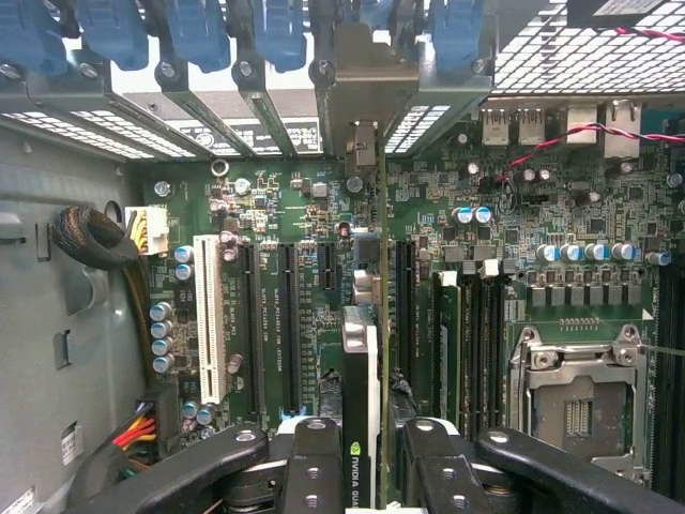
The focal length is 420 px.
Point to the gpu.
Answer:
[378, 353]

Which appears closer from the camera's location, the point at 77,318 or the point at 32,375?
the point at 32,375

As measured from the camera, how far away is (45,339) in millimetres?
155

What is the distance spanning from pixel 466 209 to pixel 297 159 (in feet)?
0.299

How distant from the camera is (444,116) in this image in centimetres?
13.9

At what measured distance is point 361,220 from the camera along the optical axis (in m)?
0.222

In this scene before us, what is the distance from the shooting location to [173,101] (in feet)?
0.390

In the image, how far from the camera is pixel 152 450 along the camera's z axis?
0.204 m

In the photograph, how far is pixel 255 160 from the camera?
0.719ft

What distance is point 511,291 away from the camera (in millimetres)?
226

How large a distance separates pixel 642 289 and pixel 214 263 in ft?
0.750

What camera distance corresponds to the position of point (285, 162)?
0.720ft

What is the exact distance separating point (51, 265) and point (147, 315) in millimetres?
67

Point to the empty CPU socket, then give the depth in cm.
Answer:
(583, 401), 22.9 cm

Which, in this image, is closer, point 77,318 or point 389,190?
point 77,318

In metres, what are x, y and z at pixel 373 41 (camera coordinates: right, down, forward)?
(0.008, -0.057, 0.108)

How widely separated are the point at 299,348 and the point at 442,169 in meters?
0.121

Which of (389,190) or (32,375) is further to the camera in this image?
(389,190)

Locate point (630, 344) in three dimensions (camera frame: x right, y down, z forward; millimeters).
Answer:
(157, 45, 227)

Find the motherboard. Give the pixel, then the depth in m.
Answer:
(288, 193), 0.220 m
